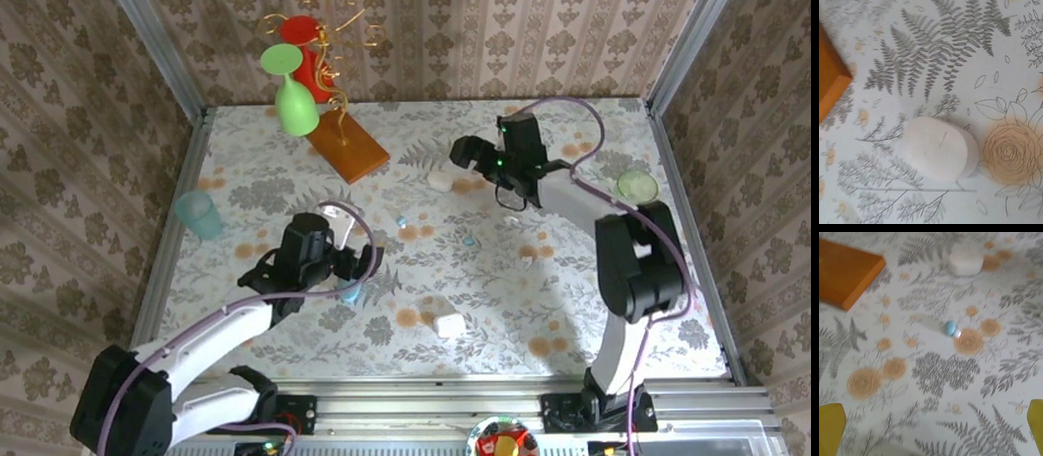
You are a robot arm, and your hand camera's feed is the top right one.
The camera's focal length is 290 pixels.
The physical length of the white oval charging case at <941, 146> comes to roughly 60 mm.
The distance from the camera to the white oval charging case at <941, 146> is 203 mm.
Measured across, the white oval charging case at <941, 146> comes to 42 mm.
